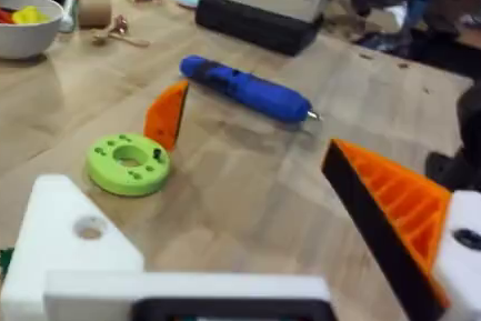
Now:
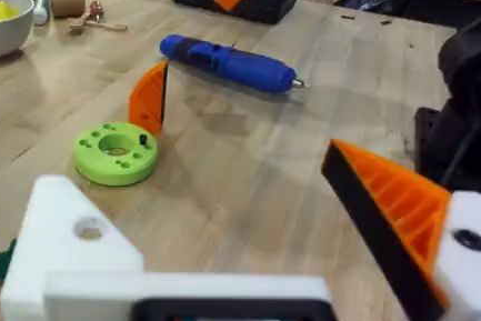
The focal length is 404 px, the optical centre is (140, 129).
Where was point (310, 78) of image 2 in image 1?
[325, 112]
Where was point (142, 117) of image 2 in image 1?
[158, 132]
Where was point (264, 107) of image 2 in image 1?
[278, 135]
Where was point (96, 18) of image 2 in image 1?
[120, 31]
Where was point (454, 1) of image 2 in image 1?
[473, 52]
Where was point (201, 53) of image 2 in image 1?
[220, 77]
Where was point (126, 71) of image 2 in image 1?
[144, 86]
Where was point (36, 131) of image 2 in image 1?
[52, 134]
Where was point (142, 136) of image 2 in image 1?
[156, 150]
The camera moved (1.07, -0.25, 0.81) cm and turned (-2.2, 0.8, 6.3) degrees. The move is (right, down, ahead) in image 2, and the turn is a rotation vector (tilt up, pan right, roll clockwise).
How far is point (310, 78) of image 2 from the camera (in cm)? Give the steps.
In image 1: (325, 112)
Lens distortion: small
Without the rotation = (325, 112) rotated by (2.2, -0.8, -6.3) degrees = (315, 77)
Shift in x = 315 - 310 = 5 px, too small to triangulate
Depth by eye ~ 60.2 cm
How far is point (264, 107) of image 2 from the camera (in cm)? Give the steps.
In image 1: (278, 135)
Lens distortion: small
Without the rotation = (278, 135) rotated by (2.2, -0.8, -6.3) degrees = (271, 105)
Shift in x = 271 - 264 = 7 px, too small to triangulate
Depth by eye ~ 53.4 cm
